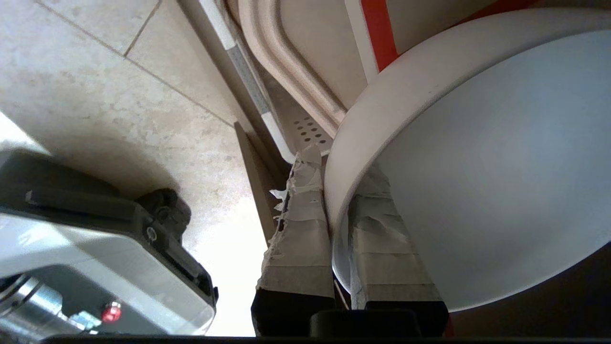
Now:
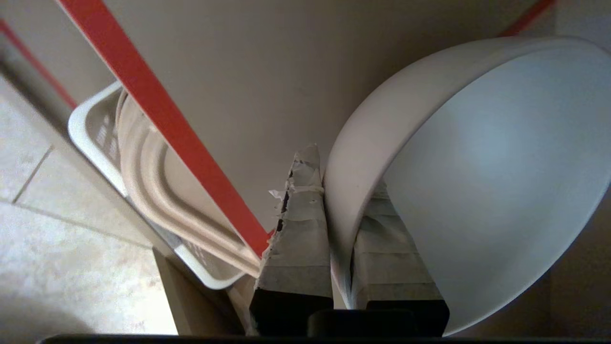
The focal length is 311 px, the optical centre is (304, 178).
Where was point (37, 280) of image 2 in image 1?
[139, 130]
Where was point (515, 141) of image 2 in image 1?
out of view
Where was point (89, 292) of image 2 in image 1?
[177, 152]
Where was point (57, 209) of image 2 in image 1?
[158, 70]
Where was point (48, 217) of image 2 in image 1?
[150, 75]
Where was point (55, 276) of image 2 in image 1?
[153, 131]
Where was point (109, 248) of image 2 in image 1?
[197, 116]
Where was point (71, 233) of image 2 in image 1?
[167, 96]
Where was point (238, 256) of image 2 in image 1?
[331, 119]
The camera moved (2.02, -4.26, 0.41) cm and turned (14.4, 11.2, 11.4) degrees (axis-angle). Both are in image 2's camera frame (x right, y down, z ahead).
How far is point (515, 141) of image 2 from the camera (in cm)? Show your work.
In image 1: out of view, so can't triangulate
Depth by eye: about 15.8 cm
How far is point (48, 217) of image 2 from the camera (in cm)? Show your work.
In image 1: (150, 75)
Lens distortion: small
With the camera's turn undone = (150, 75) rotated by (-14.4, -11.2, -11.4) degrees = (62, 190)
Parallax in y = 190 - 217 = -27 px
Pixels from centre = 190 - 178 = 12 px
Depth = (focal length * move down - pixels from centre * move ahead) / parallax = (311 * (-4.26) - 12 * 0.41) / (-27) = (-1324.86 - 4.92) / (-27) = -1329.78 / (-27) = 49.3 cm
